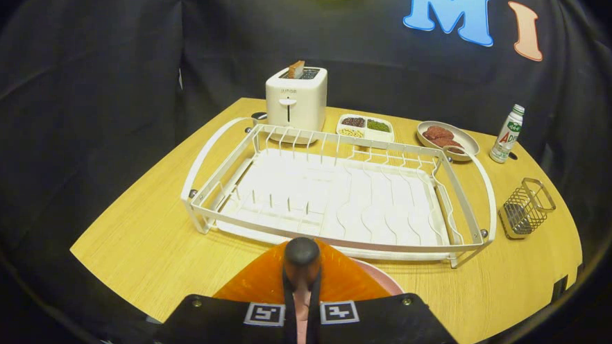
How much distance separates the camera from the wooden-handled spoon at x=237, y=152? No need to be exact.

There isn't a wooden-handled spoon in this view.

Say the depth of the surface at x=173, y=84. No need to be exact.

It's roughly 0.73 meters from the lens.

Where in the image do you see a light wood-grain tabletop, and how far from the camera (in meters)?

x=144, y=243, 0.27 meters

